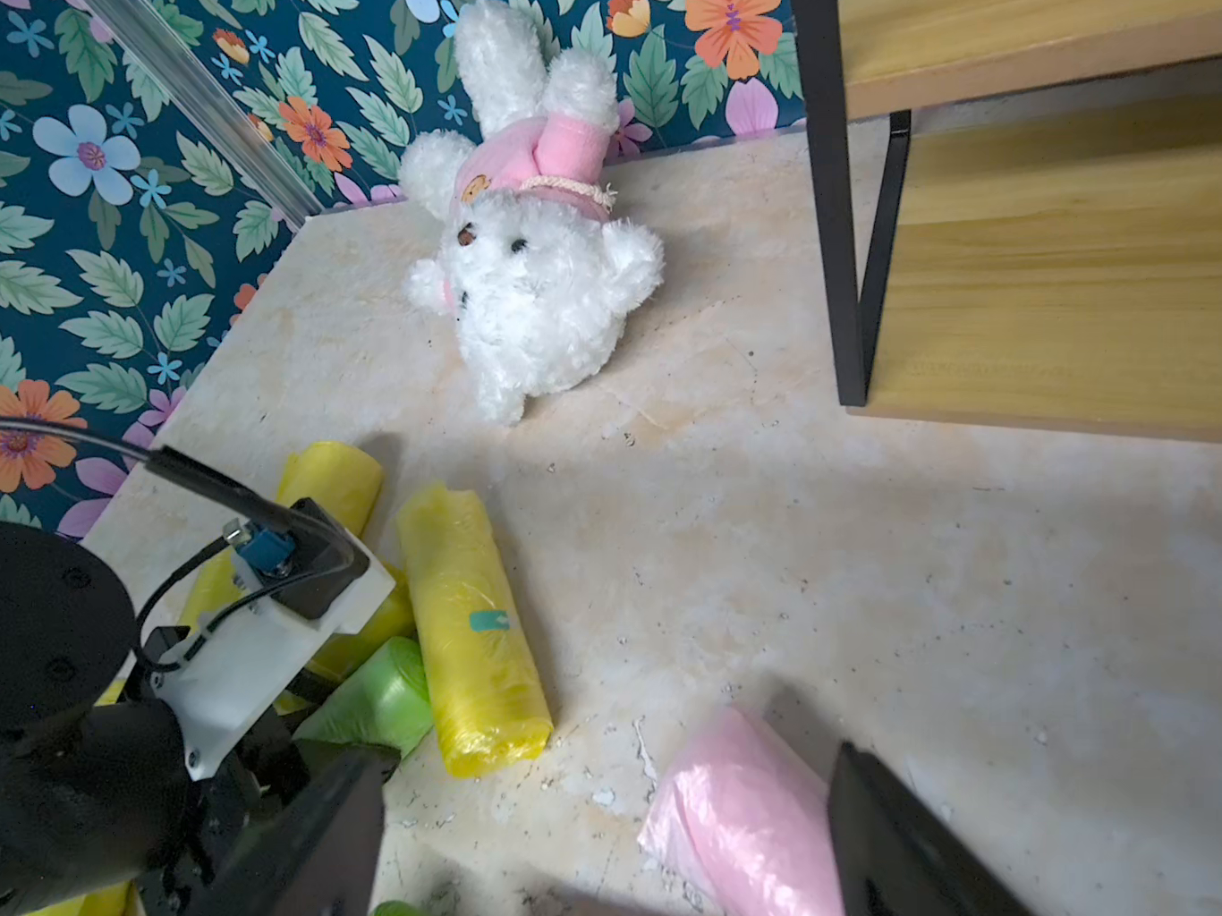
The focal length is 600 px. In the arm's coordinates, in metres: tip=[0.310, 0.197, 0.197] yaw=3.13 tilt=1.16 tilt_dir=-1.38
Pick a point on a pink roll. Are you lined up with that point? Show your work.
Pink roll: pixel (751, 830)
Spot straight below the gripper: (783, 867)
Error right in the image ≈ -0.009 m
Error up in the image ≈ 0.010 m
Image right, in the arm's axes = (cos(yaw), sin(yaw)) = (cos(3.13), sin(3.13)) = (-1.000, 0.012)
Image up, in the arm's axes = (-sin(yaw), cos(yaw)) = (-0.012, -1.000)
Move = error right × image right + error up × image up = -0.009 × (-1.000, 0.012) + 0.010 × (-0.012, -1.000) = (0.009, -0.010) m
New position = tip + move = (0.310, 0.197) + (0.009, -0.010) = (0.319, 0.187) m
Distance to move = √(0.009² + (-0.010)²) = 0.013 m
Lined up (within 0.02 m)? 0.013 < 0.02, so yes
